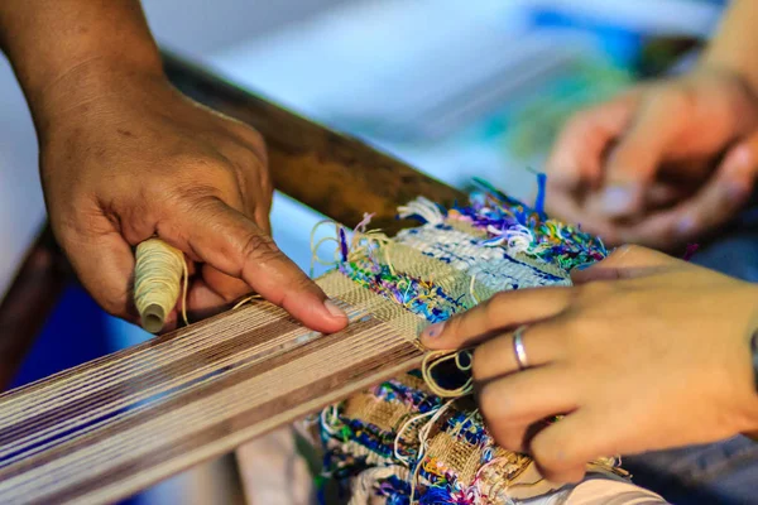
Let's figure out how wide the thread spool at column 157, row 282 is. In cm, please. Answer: 2.2 cm.
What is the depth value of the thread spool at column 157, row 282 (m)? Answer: 0.576 m.
